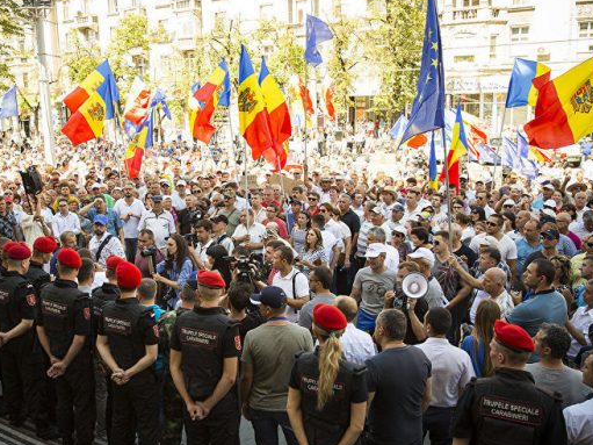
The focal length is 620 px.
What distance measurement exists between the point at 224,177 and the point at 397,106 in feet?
61.5

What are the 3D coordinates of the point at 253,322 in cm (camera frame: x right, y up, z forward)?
(-39, -89, 550)

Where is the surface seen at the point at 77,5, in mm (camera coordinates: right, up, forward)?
(-21765, 21560, 59730)

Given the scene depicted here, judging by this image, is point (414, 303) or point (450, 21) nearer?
point (414, 303)

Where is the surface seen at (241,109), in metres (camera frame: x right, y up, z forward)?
(-0.92, 1.88, 10.25)

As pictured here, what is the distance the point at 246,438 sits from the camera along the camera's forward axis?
20.4ft

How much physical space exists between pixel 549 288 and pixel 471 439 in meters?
2.50

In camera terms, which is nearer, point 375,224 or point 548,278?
point 548,278

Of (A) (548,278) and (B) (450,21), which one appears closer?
(A) (548,278)

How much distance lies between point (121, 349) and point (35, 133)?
5414 centimetres

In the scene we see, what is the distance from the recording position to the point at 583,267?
6.82 meters

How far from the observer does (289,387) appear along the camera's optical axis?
427cm

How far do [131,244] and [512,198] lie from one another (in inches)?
307

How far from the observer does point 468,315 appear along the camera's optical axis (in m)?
7.76

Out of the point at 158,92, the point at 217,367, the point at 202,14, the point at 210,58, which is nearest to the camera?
the point at 217,367

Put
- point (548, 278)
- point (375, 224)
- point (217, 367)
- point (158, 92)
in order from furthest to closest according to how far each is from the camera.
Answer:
point (158, 92)
point (375, 224)
point (548, 278)
point (217, 367)

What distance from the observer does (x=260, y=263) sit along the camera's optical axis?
7939mm

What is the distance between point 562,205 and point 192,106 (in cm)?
1213

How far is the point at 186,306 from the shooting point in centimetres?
565

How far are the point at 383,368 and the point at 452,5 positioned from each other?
44.5m

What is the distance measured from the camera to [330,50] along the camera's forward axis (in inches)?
1507

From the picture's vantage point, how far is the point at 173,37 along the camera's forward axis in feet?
171

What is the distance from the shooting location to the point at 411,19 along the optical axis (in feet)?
111
